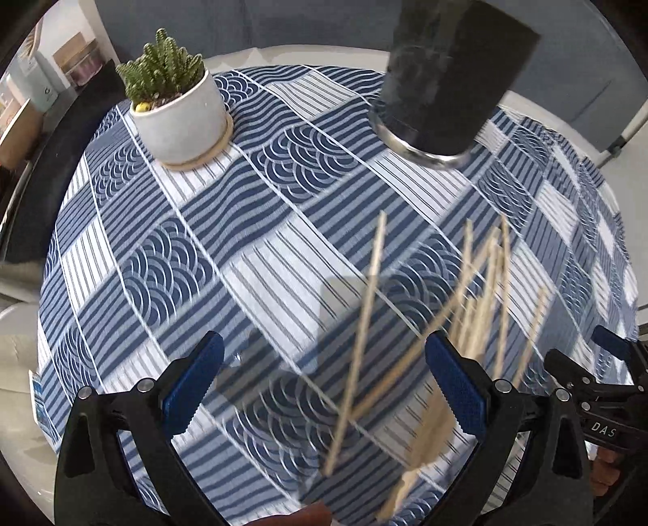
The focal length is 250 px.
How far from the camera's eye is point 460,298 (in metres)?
0.165

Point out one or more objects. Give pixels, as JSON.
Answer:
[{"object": "small green cactus", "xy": [164, 71]}]

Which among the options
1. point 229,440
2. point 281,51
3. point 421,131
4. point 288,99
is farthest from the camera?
point 281,51

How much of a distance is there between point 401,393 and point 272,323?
0.321 ft

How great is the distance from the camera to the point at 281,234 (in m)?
0.172

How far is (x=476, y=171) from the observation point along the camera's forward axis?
20.6 centimetres

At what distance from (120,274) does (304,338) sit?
160 millimetres

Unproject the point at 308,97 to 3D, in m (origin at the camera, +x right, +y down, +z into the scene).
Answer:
(-0.016, -0.177, 0.222)

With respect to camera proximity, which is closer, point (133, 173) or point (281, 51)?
point (133, 173)

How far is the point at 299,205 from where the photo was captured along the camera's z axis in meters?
0.180

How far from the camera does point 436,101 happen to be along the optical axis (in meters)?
0.143

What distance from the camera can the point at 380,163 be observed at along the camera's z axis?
0.648ft

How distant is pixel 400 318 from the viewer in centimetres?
16.0

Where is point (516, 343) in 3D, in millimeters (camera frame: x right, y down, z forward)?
(165, 68, 157)

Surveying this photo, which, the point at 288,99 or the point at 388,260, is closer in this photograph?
the point at 388,260

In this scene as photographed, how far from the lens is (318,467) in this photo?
0.125 metres

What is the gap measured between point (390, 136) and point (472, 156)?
98 millimetres

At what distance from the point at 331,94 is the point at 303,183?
128 millimetres
